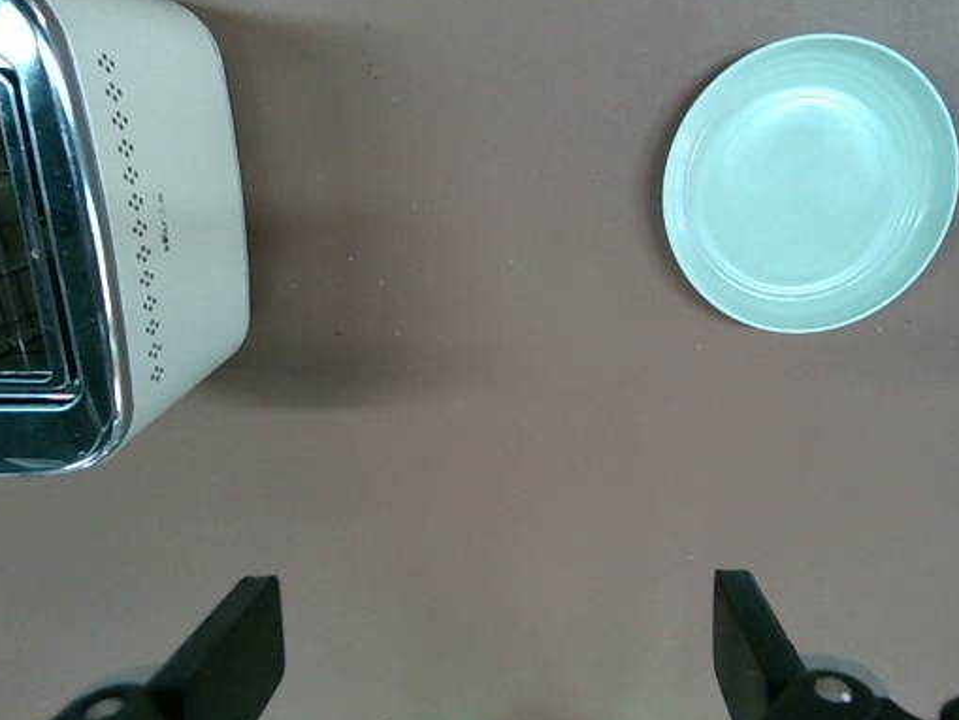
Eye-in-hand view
How far sideways must you move the gripper to be aligned with the toaster at pixel (97, 276) in centimeters?
20.2 cm left

Tell me how much farther the gripper must advance to line up with the plate at pixel (812, 172). Report lengths in centimeters.
about 34.6 cm

Alignment to the plate at pixel (812, 172), two components please: lateral and vertical. Report lengths in centimeters.
19.0 cm right, 12.8 cm up

how far till the fingertips are even with the toaster at pixel (97, 276)
Report lengths in centimeters.
about 18.2 cm

